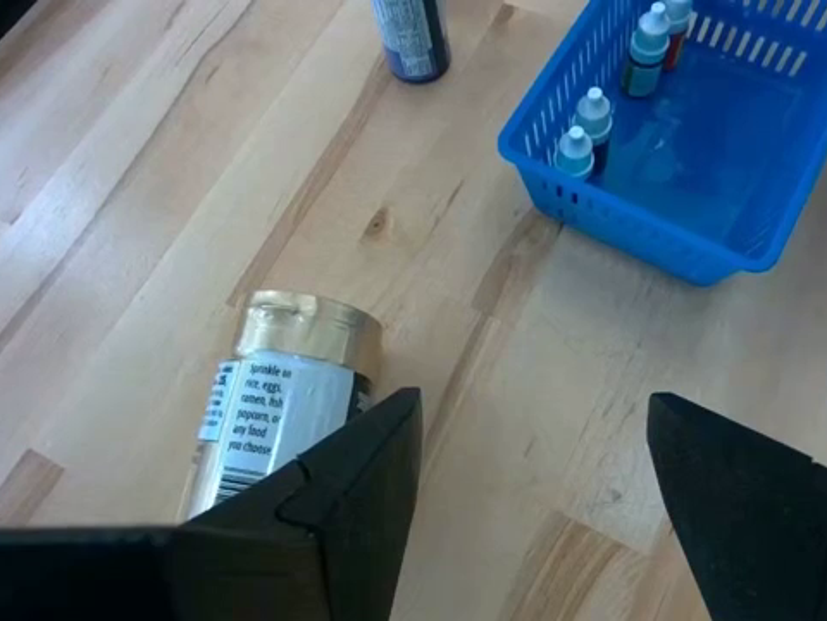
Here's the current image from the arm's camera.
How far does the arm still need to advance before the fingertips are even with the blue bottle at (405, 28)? ~20.3 centimetres
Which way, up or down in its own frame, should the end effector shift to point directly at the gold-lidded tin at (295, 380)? Down
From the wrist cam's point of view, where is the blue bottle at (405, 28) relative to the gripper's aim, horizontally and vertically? Left 5.0 centimetres; up 9.4 centimetres
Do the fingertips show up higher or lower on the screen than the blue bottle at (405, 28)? Lower
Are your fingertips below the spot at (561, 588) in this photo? No
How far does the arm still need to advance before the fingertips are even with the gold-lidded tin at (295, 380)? ~7.7 centimetres
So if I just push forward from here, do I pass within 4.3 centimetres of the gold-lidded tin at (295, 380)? No
